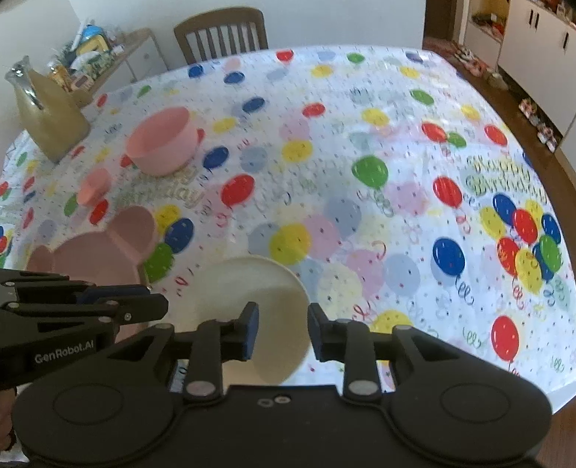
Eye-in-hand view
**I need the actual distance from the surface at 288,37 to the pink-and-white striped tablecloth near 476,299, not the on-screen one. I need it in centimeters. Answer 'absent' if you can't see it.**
absent

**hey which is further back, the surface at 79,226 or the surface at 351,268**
surface at 79,226

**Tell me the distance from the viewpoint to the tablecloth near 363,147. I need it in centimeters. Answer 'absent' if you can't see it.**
34.6

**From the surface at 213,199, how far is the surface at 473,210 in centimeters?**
32.2

